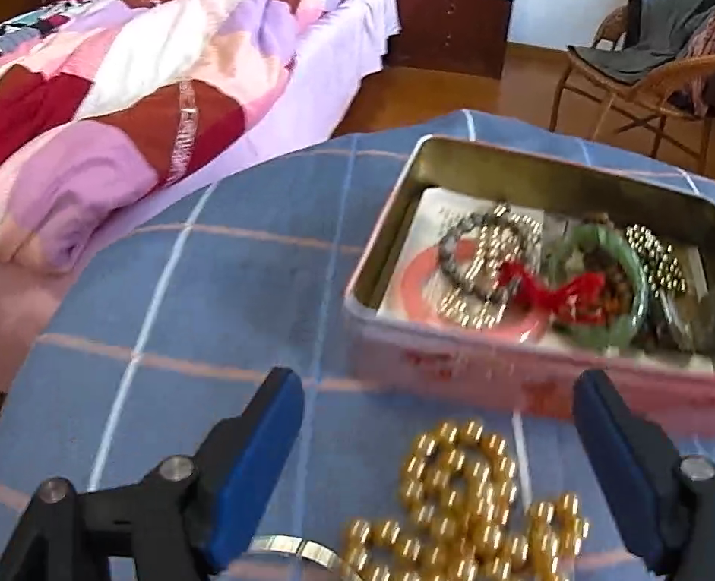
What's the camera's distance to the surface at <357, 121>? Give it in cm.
Estimated at 158.8 centimetres.
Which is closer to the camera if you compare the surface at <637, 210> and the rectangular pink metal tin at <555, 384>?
That would be the rectangular pink metal tin at <555, 384>.
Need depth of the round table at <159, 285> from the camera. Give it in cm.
The round table at <159, 285> sits about 24.0 centimetres away.
